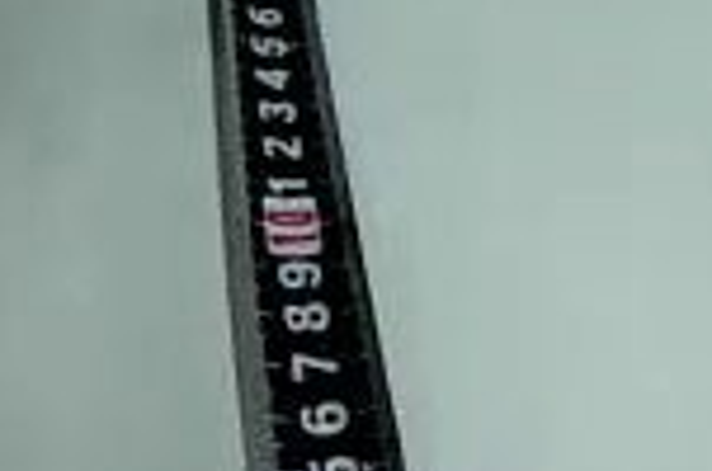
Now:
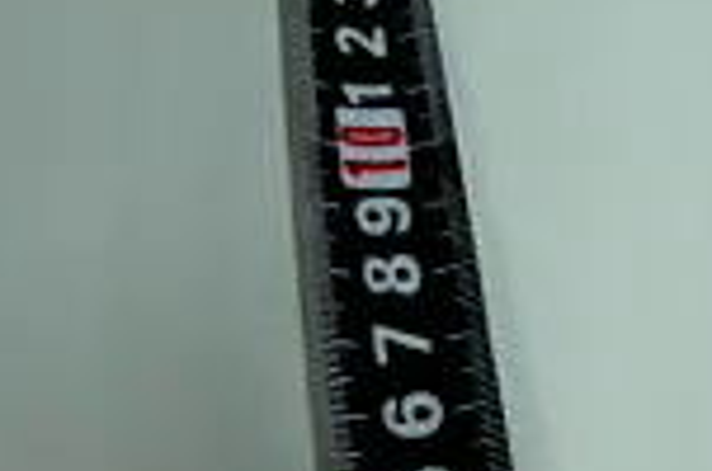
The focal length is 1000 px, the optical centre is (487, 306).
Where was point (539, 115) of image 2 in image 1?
[419, 169]
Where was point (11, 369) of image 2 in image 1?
out of view
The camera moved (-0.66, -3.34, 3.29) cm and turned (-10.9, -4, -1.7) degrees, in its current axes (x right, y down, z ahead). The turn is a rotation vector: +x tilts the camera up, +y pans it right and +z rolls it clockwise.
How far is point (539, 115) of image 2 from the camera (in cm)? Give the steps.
Match in image 1: (419, 169)
Lens distortion: small
Without the rotation = (419, 169) rotated by (10.9, 4, 1.7) degrees = (495, -33)
Parallax in y = -33 - 115 = -148 px
Pixels from centre = -33 - 306 = -339 px
Depth = (focal length · move down - pixels from centre · move ahead) / parallax = (1000 · (-3.34) - (-339) · 3.29) / (-148) = (-3340 - (-1115.31)) / (-148) = -2224.69 / (-148) = 15.0 cm
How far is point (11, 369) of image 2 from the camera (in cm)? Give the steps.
Match in image 1: out of view, so can't triangulate
Depth by eye ≈ 14.4 cm
